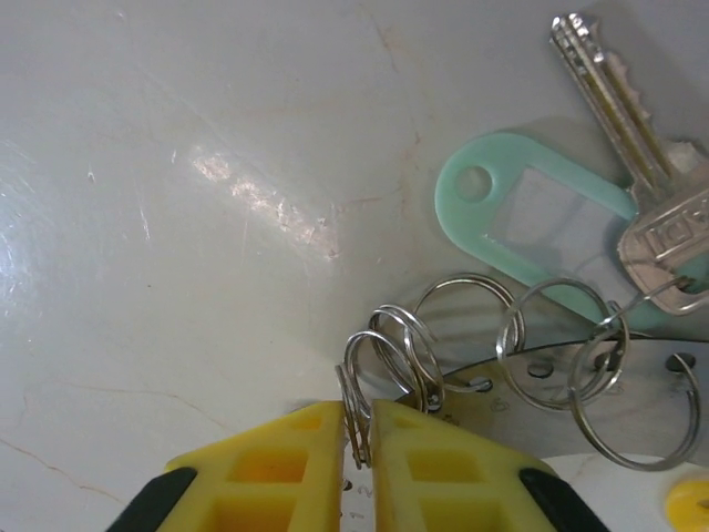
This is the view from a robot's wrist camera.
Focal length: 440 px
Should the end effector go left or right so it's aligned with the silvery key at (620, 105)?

Right, that's it.

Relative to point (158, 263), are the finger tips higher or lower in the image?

The finger tips are lower in the image.

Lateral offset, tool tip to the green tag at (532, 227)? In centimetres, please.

Roughly 3.1 cm to the right for the green tag at (532, 227).

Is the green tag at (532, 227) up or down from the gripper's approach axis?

In the gripper frame, pointing straight at the green tag at (532, 227) requires the gripper to move up.

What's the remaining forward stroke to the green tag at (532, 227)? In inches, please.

Roughly 0.2 in ahead of the tips.

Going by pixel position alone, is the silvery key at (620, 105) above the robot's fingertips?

Yes.

